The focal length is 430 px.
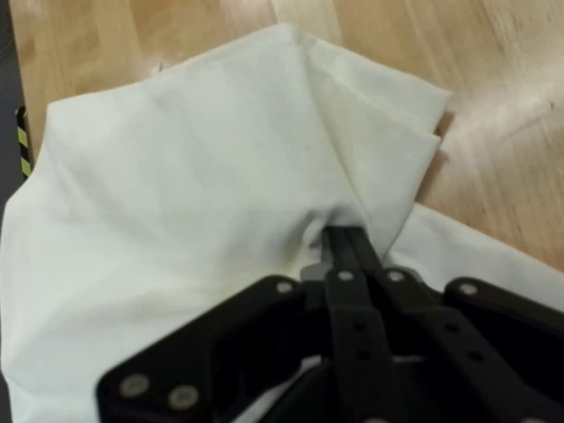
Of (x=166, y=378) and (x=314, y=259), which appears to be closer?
(x=166, y=378)

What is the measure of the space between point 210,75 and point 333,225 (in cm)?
8.5

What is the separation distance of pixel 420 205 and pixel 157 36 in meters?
0.163

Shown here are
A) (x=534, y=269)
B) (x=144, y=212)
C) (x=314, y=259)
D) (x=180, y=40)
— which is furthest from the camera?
(x=180, y=40)

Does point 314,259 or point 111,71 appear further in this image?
point 111,71

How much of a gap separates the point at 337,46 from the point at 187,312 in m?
0.133

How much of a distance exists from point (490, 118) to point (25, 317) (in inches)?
8.97

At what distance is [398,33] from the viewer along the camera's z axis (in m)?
0.177

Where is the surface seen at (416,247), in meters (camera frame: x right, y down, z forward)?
(0.051, 0.014, 0.166)

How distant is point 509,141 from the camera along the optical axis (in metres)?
0.158

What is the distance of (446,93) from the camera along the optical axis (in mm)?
165

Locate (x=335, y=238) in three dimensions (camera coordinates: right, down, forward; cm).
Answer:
(1.9, 1.0, 15.6)

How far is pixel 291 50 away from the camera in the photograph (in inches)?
6.97

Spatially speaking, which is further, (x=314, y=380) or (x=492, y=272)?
(x=492, y=272)

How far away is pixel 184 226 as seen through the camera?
0.621 feet

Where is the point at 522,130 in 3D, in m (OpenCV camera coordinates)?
(0.086, -0.029, 0.157)

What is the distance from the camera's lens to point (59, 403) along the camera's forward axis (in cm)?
20.5

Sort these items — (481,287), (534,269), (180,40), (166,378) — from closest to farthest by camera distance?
(166,378), (481,287), (534,269), (180,40)

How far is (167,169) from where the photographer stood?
0.637 feet

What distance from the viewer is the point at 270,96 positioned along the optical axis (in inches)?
7.02

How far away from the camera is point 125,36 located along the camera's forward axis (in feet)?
0.784

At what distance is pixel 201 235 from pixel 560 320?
0.130 metres

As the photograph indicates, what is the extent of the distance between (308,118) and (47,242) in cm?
14.7
